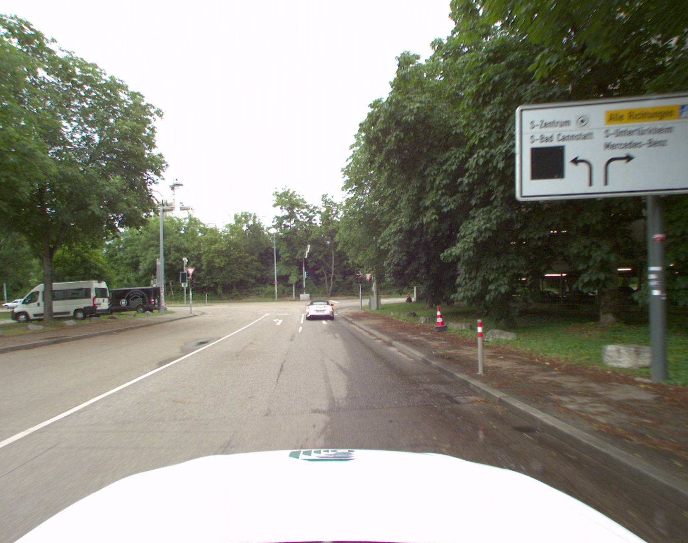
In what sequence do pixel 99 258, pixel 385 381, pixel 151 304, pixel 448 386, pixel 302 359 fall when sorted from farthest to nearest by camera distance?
pixel 151 304
pixel 99 258
pixel 302 359
pixel 385 381
pixel 448 386

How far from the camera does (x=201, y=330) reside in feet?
63.6

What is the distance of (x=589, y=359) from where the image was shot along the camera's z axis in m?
7.74

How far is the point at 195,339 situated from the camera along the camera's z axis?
50.3ft

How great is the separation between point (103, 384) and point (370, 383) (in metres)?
4.88

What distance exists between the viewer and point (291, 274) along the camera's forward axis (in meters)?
62.2

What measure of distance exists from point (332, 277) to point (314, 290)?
370cm

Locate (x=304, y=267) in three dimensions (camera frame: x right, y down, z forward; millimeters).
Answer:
(-6343, -616, 61445)

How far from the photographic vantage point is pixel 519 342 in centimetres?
1040

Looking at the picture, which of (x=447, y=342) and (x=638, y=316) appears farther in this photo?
(x=638, y=316)

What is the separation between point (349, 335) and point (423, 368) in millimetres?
7721

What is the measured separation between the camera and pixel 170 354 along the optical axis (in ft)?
35.6

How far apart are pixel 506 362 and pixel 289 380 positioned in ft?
14.4

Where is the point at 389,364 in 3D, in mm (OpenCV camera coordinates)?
(994, 2079, 8992)

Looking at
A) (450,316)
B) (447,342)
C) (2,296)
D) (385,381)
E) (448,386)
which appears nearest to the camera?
(448,386)

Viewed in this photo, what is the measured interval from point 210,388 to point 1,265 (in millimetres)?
43677

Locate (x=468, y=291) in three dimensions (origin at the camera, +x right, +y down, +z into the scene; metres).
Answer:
(3.73, 0.62, 12.51)

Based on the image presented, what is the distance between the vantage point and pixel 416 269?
65.7ft

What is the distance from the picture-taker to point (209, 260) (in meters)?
57.7

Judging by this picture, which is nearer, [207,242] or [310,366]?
[310,366]

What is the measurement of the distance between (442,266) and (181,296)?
169 ft

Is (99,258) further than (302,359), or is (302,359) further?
(99,258)

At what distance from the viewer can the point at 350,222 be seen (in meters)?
28.5
